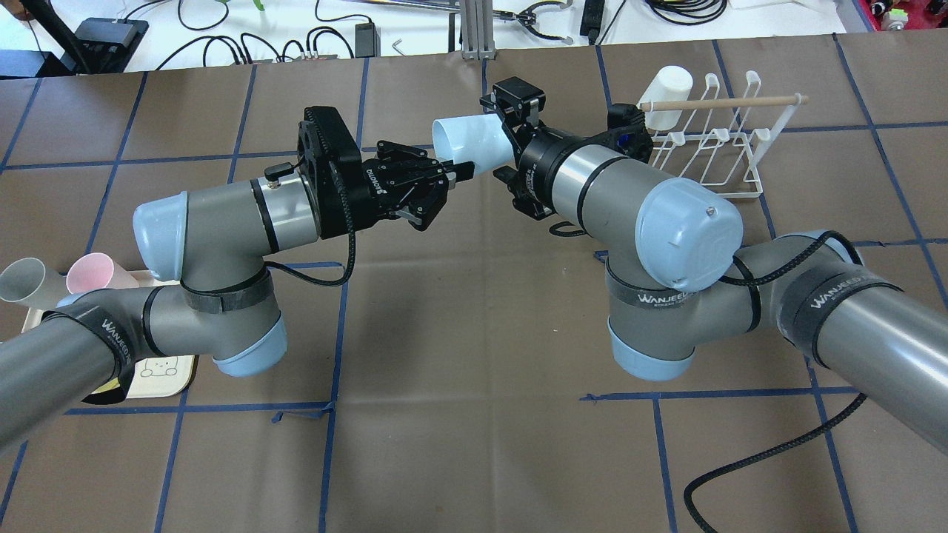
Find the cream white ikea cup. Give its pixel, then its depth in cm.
(672, 83), 81.7 cm
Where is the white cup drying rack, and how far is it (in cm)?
(748, 157), 92.3 cm
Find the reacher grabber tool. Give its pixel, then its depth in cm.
(526, 15), 121.0 cm
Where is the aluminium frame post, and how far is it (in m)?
(478, 44), 1.036 m
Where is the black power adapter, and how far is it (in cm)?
(592, 15), 119.1 cm
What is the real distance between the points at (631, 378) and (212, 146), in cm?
89.3
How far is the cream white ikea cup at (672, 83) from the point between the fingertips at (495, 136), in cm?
37.2
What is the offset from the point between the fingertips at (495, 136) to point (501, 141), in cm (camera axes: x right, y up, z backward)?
0.7, -1.0, 1.7
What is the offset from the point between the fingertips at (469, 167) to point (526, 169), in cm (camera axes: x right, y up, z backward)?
5.7, -1.9, 9.4
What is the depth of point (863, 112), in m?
0.965
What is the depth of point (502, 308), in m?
0.846
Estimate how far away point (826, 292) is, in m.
0.395
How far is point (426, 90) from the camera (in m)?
1.045
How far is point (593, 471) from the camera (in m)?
0.740
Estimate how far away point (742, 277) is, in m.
0.443
